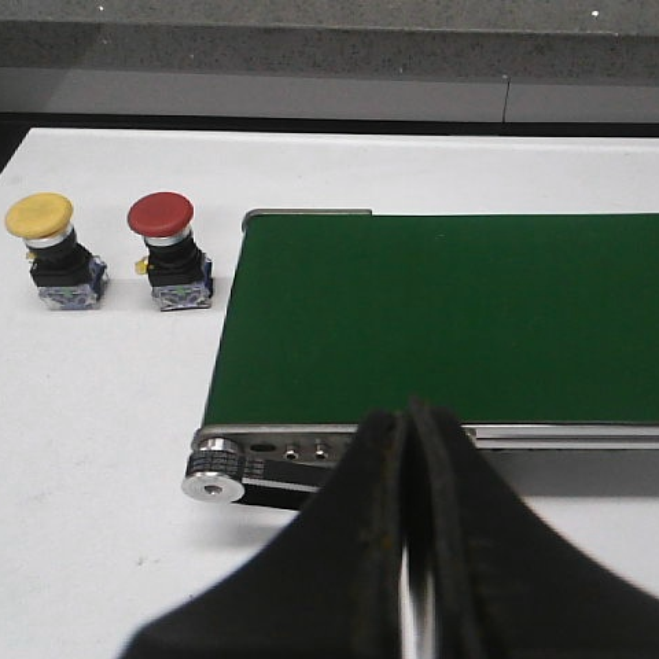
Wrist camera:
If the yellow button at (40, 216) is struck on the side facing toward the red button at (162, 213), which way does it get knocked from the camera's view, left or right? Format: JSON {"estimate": "left"}
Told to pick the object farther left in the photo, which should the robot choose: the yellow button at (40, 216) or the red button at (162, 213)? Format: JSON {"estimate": "the yellow button"}
